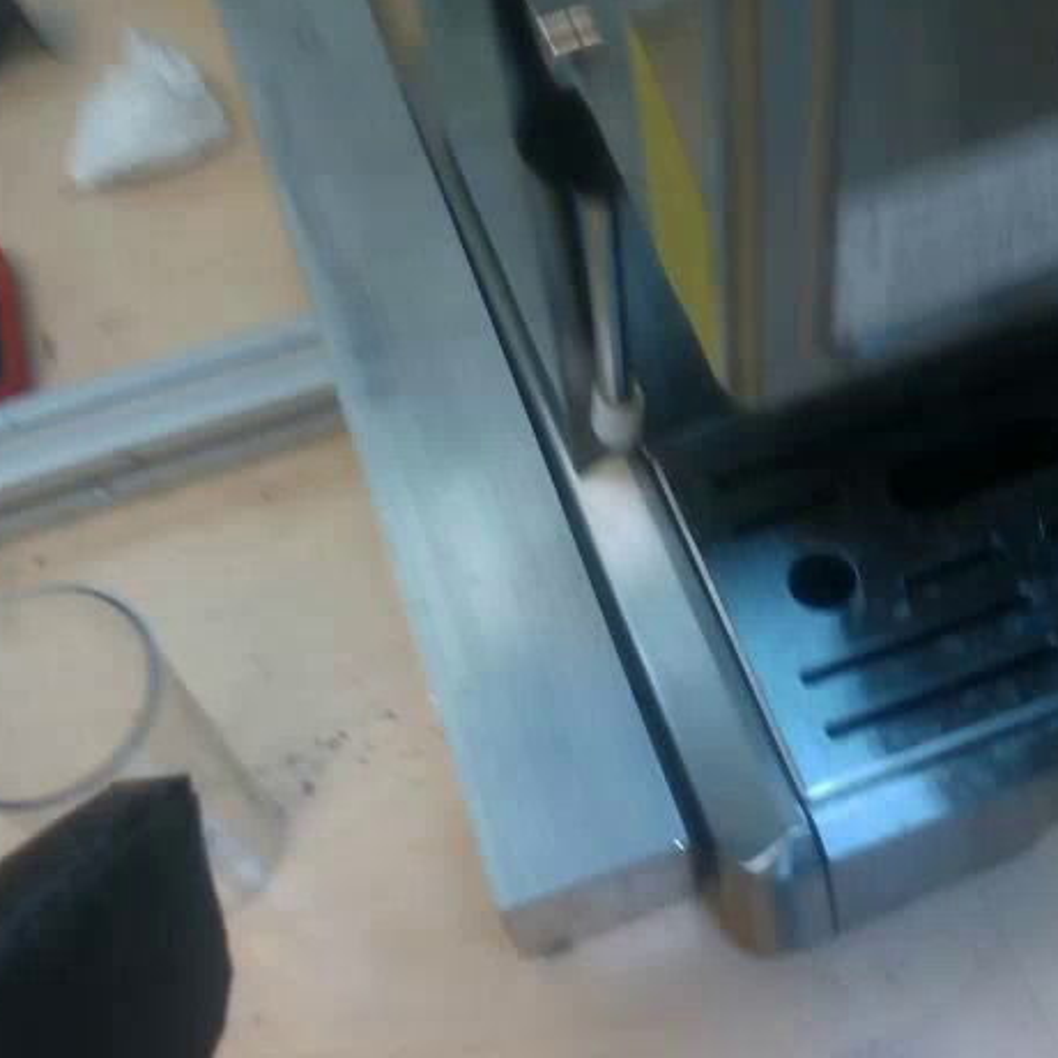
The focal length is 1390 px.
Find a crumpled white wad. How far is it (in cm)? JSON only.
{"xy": [141, 111], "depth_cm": 50.8}
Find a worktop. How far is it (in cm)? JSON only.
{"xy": [274, 714], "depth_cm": 42.2}
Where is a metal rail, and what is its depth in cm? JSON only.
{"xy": [435, 484], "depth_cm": 39.8}
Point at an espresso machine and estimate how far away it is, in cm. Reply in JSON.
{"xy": [1036, 162], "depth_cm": 18.2}
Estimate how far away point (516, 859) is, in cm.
34.8
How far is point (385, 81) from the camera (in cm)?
47.4
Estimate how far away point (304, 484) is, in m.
0.459
